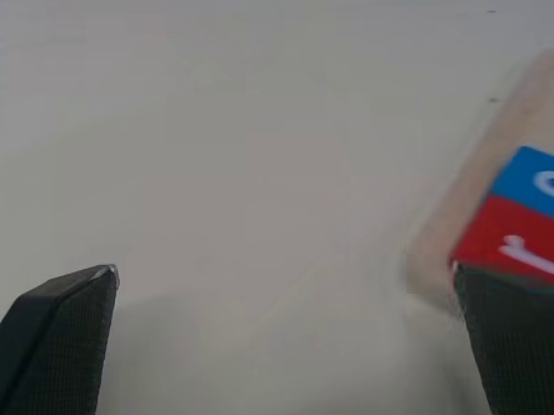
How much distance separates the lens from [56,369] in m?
0.069

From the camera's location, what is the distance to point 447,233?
156 mm

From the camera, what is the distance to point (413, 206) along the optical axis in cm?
16.4

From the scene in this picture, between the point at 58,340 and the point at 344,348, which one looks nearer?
the point at 58,340

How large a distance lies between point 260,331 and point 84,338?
52 millimetres

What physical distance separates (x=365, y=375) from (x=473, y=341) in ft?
0.092

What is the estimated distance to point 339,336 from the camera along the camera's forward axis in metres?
0.124

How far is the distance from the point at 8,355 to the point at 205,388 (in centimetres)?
5.6

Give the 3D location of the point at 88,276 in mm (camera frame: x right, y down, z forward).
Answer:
(-35, 13, 88)

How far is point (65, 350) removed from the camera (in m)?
0.072

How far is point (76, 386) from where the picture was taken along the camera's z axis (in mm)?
76

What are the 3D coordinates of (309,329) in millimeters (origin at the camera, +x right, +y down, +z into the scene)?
(8, 31, 125)

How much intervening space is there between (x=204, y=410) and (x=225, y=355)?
1.5 centimetres

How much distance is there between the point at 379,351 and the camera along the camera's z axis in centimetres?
12.2

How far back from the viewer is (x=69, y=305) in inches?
2.94

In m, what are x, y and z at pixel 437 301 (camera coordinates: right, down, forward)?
(0.044, 0.026, 0.138)

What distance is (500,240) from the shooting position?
13.5 cm

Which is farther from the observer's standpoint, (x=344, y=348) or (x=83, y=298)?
(x=344, y=348)

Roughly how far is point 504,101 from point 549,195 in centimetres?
7.9

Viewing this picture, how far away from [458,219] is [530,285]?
0.079 meters
